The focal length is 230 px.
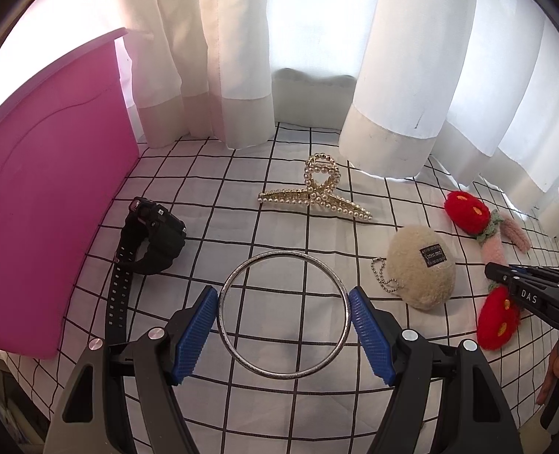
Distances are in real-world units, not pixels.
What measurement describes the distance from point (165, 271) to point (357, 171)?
0.768 ft

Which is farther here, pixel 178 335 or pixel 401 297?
pixel 401 297

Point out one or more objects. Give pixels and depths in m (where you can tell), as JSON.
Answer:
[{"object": "pink storage box", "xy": [52, 206]}, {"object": "silver bangle", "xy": [243, 353]}, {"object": "beige plush keychain", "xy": [422, 267], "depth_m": 0.146}, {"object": "black watch", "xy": [149, 239], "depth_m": 0.146}, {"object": "checked tablecloth", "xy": [265, 408], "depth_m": 0.122}]

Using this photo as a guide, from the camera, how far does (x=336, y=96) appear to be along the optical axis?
0.26 meters

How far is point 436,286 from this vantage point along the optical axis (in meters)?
0.14

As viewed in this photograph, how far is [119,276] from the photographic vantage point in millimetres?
160

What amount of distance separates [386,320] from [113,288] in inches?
7.91

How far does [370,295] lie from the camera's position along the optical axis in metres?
0.17

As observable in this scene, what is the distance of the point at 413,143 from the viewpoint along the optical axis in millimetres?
200

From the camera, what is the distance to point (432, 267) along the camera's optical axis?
143 mm

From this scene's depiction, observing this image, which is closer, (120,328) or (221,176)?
(120,328)

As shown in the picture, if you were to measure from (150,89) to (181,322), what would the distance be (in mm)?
277

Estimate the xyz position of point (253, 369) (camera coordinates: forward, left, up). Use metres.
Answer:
(0.100, 0.013, -0.074)

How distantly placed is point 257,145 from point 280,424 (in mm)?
296

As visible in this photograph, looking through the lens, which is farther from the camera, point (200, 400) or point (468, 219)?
point (468, 219)

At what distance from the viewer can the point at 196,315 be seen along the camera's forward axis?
0.285ft

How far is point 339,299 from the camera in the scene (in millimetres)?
171

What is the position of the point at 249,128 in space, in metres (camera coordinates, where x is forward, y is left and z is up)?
(0.251, 0.036, 0.118)
